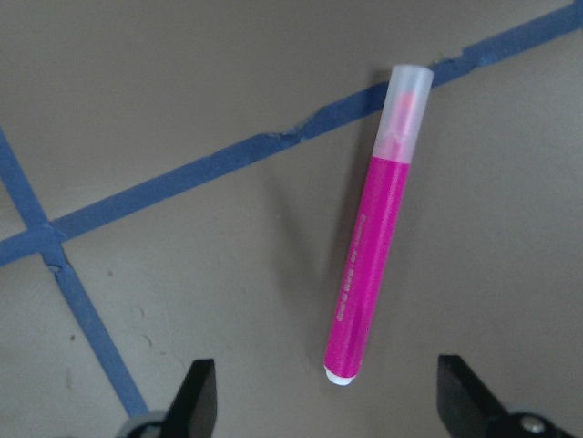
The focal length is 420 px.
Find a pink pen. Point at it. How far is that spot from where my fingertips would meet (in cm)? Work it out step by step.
Where the fingertips would meet: pixel (324, 371), depth ≈ 16.0 cm
Pink pen: pixel (407, 93), depth ≈ 16.4 cm
Forward = object depth - fingertip depth = 16.4 - 16.0 = 0.4 cm
Right of the fingertips ≈ 3.2 cm
Down from the fingertips ≈ -10.6 cm
Straight-line distance = sqrt(forward^2 + right^2 + down^2) = sqrt(0.4^2 + 3.2^2 + (-10.6)^2) = 11.1 cm
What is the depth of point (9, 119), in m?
0.175
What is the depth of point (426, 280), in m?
0.190
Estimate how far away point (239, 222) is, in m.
0.184
